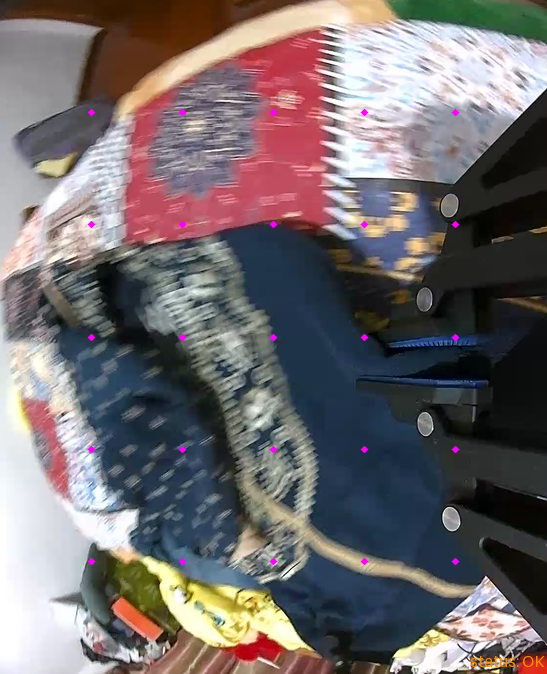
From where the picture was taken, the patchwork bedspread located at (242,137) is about 166 millimetres away.
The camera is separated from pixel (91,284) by 262 millimetres.
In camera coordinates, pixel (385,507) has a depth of 161 millimetres.
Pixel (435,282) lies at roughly 69 millimetres from the camera.
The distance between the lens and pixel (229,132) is 169 millimetres.
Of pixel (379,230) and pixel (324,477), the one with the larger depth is pixel (324,477).
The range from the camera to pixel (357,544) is 180 millimetres.
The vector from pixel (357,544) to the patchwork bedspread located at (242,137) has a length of 295 millimetres.
